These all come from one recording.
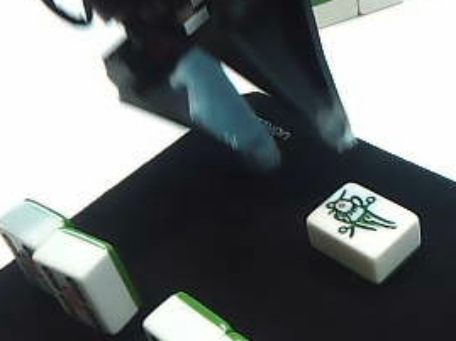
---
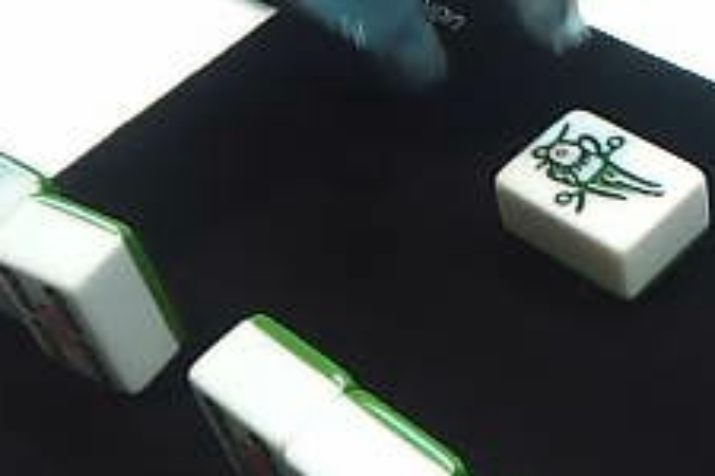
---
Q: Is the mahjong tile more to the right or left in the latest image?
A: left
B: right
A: B
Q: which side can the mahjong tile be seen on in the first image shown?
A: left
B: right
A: B
